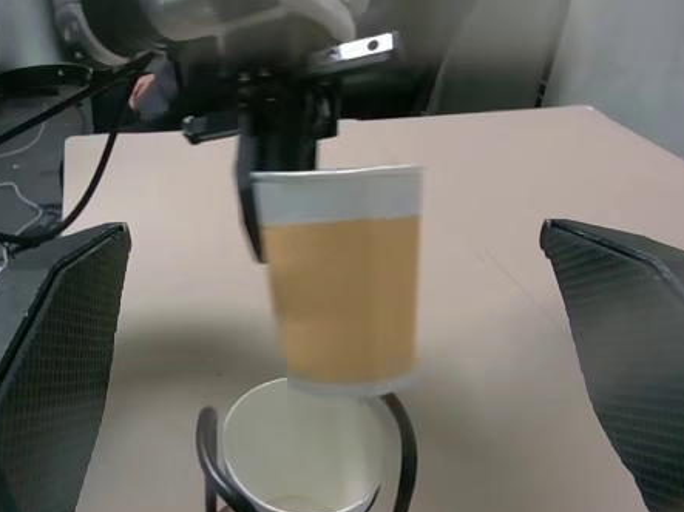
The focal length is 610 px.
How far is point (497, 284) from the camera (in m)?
0.55
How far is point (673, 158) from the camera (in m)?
0.86
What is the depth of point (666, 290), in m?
0.07
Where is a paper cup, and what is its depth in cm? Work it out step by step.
Position in the image: (340, 230)
Opposite edges: (271, 286), (417, 279)
Apparent size = sqrt((417 - 271)**2 + (286 - 279)**2) = 146 px
Actual size ~ 6.3 cm
Depth = focal length * actual size / apparent size = 610 * 6.3 / 146 = 26.3 cm
